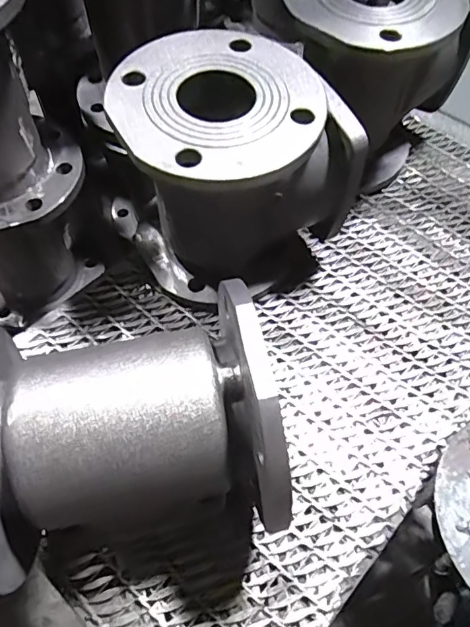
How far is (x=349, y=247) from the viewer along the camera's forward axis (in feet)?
1.890

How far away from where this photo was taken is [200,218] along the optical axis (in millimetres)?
480

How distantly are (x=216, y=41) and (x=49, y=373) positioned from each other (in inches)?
12.53

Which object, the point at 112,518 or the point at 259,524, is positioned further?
the point at 259,524

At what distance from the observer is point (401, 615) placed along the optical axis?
0.540m

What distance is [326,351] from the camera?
51.4 centimetres

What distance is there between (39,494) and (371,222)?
1.498 feet

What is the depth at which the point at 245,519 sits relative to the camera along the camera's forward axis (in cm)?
43.1

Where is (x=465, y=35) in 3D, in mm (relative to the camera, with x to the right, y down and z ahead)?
(243, -293, 523)

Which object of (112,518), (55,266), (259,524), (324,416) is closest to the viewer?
(112,518)

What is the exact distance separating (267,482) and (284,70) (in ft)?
1.081

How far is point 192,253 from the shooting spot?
1.714 feet

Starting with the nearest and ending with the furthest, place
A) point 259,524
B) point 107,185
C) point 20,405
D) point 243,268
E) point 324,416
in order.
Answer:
point 20,405
point 259,524
point 324,416
point 243,268
point 107,185

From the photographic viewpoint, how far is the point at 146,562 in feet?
1.352

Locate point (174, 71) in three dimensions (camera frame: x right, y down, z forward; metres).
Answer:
(-0.051, -0.205, 0.420)

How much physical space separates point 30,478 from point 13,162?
0.365 m

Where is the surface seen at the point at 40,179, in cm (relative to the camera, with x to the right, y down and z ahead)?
(-22.3, -15.4, 57.0)

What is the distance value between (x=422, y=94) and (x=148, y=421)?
0.480 metres

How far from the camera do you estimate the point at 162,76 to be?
1.366 ft

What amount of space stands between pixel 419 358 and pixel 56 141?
488 mm

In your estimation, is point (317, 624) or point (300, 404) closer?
point (317, 624)

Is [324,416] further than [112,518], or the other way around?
[324,416]

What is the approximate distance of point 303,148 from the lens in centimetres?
38.5
